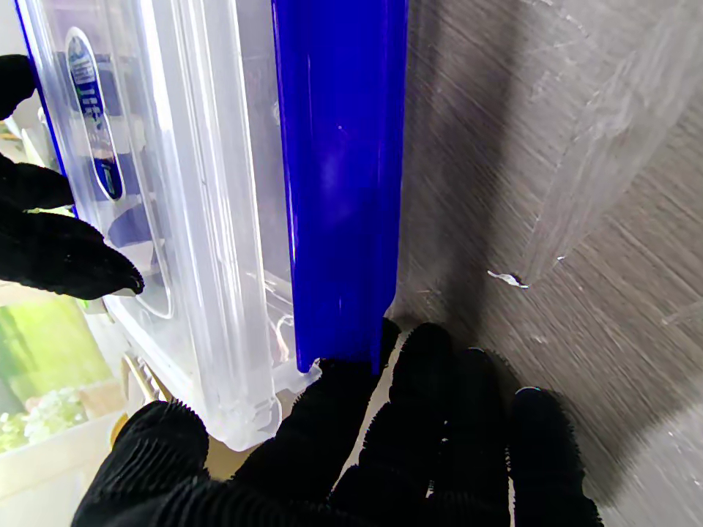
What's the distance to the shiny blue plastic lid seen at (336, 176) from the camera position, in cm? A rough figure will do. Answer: 9 centimeters.
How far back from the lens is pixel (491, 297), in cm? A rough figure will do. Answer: 12 centimeters.
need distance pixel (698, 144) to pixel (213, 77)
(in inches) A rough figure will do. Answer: 4 inches.
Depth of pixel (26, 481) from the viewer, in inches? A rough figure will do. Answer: 16 inches.
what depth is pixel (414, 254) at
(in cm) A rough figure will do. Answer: 14 centimeters.
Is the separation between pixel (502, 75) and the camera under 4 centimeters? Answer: No.
